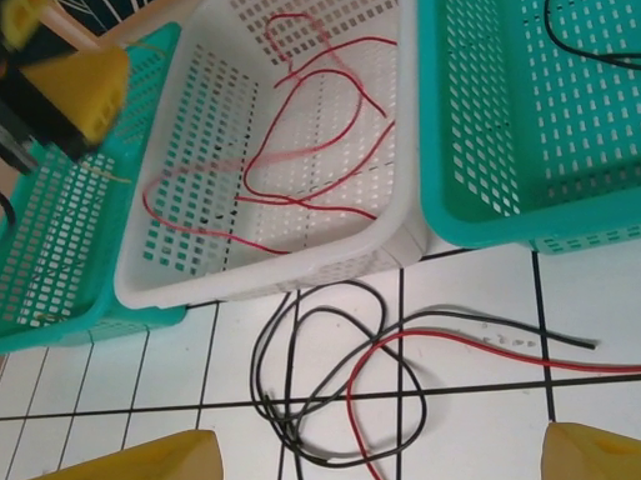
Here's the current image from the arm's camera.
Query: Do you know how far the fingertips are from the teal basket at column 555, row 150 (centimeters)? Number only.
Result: 31.0
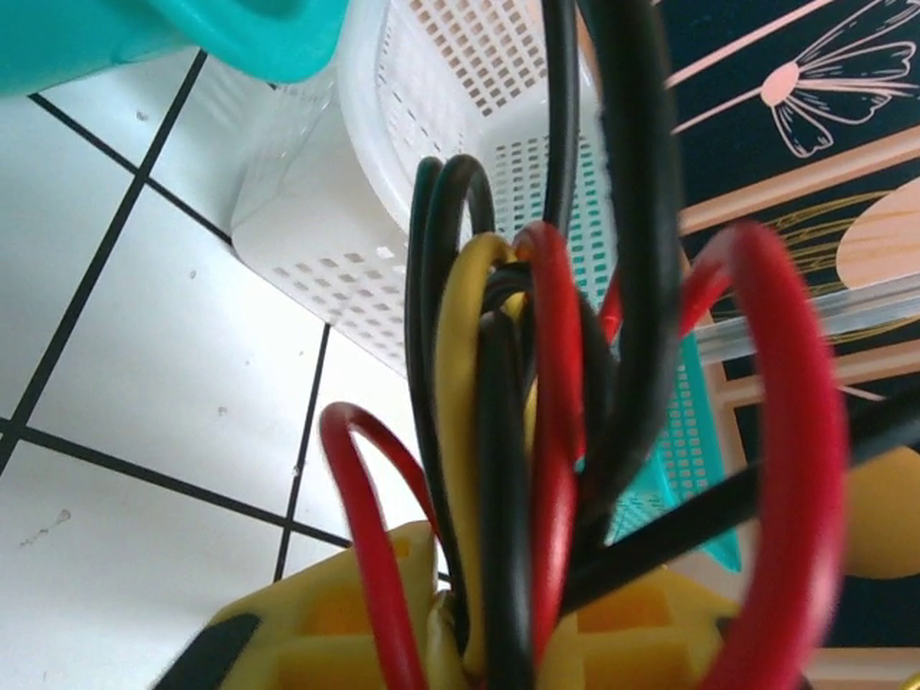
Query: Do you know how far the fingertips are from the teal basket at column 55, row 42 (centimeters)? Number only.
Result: 14.5
